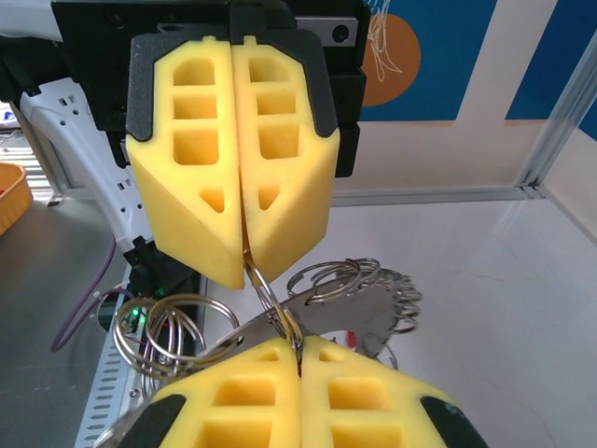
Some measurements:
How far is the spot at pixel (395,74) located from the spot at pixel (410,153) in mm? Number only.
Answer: 187
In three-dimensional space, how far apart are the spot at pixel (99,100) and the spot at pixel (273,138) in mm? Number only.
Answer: 76
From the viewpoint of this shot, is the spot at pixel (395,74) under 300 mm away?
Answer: no
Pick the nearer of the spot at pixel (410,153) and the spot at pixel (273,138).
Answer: spot at pixel (273,138)
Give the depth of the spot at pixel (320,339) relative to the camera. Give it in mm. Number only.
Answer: 88
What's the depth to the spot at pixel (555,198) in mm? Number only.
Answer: 802
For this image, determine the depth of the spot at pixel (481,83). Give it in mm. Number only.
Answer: 693
